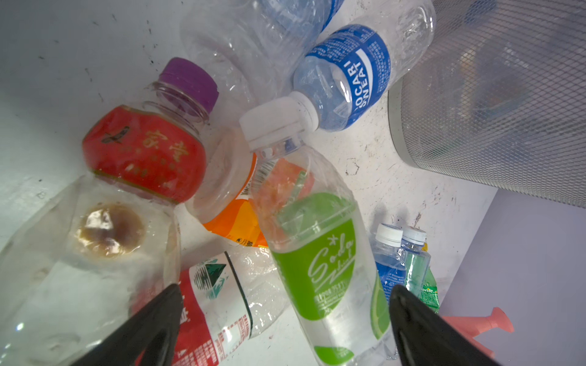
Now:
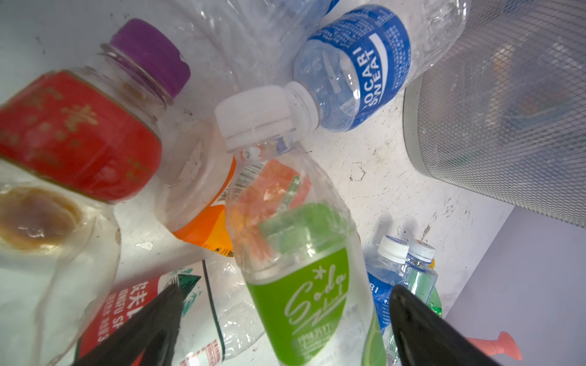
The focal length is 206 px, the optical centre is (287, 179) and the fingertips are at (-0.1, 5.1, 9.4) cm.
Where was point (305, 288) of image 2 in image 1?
[322, 253]
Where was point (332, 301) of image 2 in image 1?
[344, 262]
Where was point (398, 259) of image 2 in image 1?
[394, 243]
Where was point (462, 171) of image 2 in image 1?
[443, 159]
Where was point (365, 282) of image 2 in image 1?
[368, 249]
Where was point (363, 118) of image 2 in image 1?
[355, 118]
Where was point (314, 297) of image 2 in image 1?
[330, 259]
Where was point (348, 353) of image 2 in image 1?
[359, 306]
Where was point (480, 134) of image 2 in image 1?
[454, 125]
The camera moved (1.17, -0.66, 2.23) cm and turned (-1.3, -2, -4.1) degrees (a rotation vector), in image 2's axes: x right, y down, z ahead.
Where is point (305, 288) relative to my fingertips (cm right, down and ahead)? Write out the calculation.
Match in image 1: (322, 253)
Lens distortion: small
With the camera's turn undone = (322, 253) rotated by (1.3, 2, 4.1) degrees = (324, 251)
Parallax in y = 251 - 288 = -37 px
Pixels from centre = 251 - 179 = 72 px
Depth = (focal length * move down - pixels from centre * move ahead) / parallax = (206 * (-0.66) - 72 * 2.23) / (-37) = (-135.96 - 160.56) / (-37) = -296.52 / (-37) = 8.0 cm
Right of the camera: about 0.7 cm
Down from the camera: about 4.0 cm
Offset = (right, down, depth) - fingertips = (0.7, 4.0, 8.0) - (-0.1, 5.1, 9.4) = (0.8, -1.1, -1.4) cm
If I closed now, would that point be between the fingertips? maybe
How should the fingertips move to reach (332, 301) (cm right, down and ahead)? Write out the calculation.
Match in image 1: (344, 262)
Lens distortion: small
With the camera's turn undone = (344, 262) rotated by (1.3, 2, 4.1) degrees = (345, 262)
Parallax in y = 262 - 301 = -39 px
Pixels from centre = 262 - 179 = 83 px
Depth = (focal length * move down - pixels from centre * move ahead) / parallax = (206 * (-0.66) - 83 * 2.23) / (-39) = (-135.96 - 185.09) / (-39) = -321.05 / (-39) = 8.2 cm
Right of the camera: about 1.8 cm
Down from the camera: about 4.5 cm
Offset = (right, down, depth) - fingertips = (1.8, 4.5, 8.2) - (-0.1, 5.1, 9.4) = (1.9, -0.6, -1.2) cm
If I closed now, would that point be between the fingertips? maybe
